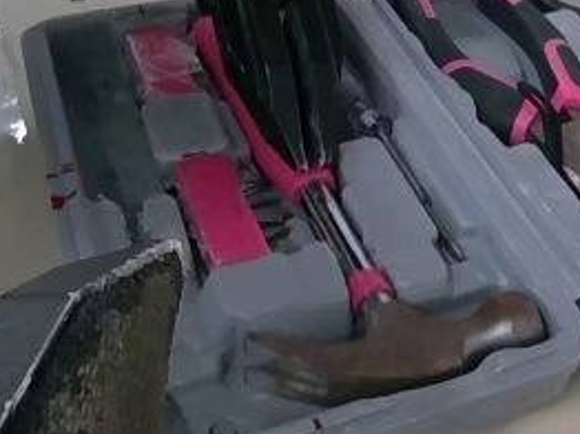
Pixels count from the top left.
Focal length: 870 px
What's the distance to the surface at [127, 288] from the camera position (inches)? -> The camera is 3.4 in from the surface at [127, 288].
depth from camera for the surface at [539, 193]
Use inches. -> The surface at [539, 193] sits about 9.7 in away.
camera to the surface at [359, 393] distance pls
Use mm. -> The surface at [359, 393] sits about 205 mm away.
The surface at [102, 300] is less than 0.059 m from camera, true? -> no
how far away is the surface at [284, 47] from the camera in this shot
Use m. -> The depth is 0.264 m.
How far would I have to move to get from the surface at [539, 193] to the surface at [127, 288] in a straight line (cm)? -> Looks like 18.4 cm.
